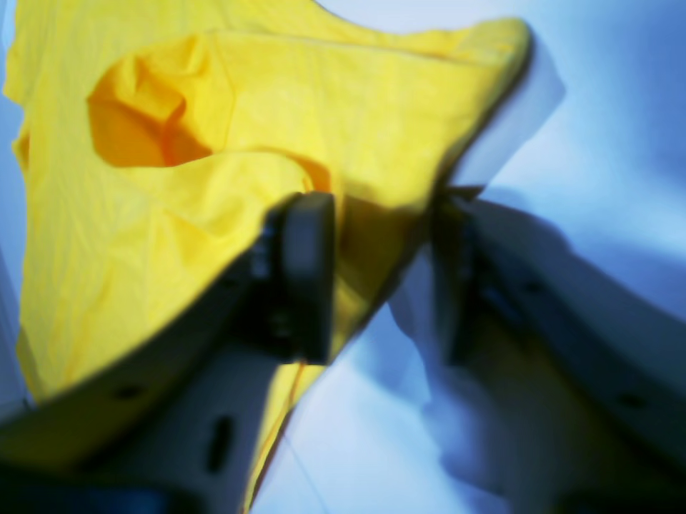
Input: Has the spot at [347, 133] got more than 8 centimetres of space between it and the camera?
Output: yes
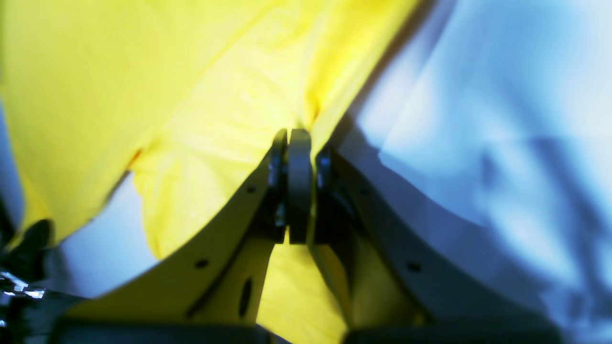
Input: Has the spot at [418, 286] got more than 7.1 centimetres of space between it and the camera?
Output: no
